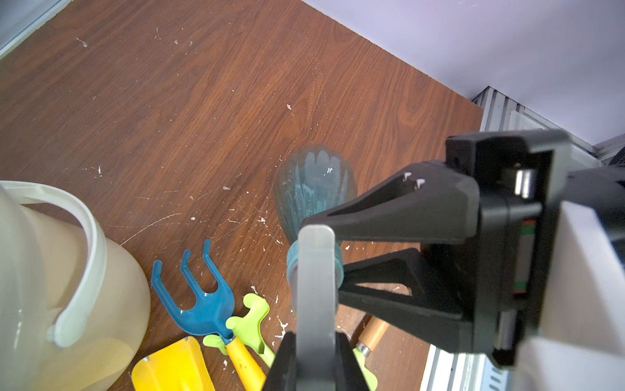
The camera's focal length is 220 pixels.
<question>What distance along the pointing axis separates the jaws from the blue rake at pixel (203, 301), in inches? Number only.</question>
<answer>4.7</answer>
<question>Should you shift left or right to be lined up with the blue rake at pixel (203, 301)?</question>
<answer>left</answer>
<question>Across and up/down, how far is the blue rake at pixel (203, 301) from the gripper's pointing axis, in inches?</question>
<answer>5.0 to the left / 4.5 down</answer>
